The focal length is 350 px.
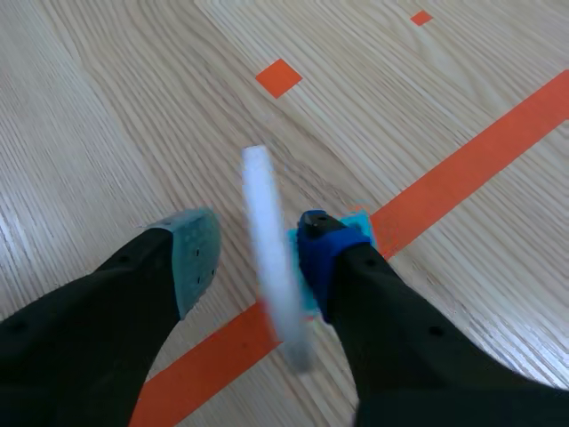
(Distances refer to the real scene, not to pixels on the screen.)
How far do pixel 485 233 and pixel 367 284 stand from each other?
10.1 cm

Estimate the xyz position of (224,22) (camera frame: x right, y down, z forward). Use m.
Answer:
(-0.040, -0.115, 0.210)

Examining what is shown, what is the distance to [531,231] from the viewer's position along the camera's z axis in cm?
14.9

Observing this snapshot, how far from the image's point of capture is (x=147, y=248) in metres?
0.084

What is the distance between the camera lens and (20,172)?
0.605 feet

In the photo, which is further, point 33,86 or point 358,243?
point 33,86

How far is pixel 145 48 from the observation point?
0.208 meters

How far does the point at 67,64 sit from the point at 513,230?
26.0cm

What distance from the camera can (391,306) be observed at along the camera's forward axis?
0.068 metres

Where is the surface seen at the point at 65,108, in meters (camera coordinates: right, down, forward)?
(-0.129, -0.059, 0.197)

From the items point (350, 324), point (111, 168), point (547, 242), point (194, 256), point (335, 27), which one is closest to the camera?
point (350, 324)

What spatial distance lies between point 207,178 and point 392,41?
0.128 meters

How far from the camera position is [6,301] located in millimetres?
159

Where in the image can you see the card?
(266, 259)

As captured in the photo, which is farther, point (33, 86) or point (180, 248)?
point (33, 86)

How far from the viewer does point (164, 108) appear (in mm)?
190

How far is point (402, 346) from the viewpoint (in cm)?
6.2

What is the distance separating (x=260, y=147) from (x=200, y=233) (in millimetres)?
79
